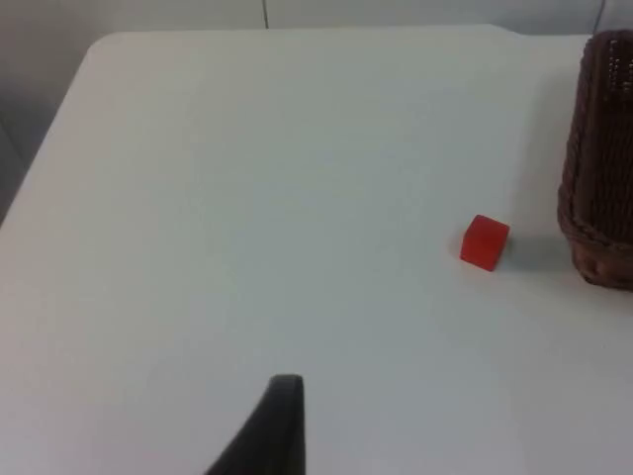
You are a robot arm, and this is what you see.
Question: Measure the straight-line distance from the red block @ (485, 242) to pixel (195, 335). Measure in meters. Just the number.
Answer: 0.237

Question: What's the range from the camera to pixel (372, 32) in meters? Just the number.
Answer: 0.739

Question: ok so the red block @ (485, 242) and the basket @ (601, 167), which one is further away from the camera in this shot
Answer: basket

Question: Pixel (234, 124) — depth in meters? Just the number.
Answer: 0.634

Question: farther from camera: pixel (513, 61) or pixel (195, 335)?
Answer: pixel (513, 61)

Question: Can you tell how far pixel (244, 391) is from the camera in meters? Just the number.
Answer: 0.435

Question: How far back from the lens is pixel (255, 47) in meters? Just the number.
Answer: 0.727

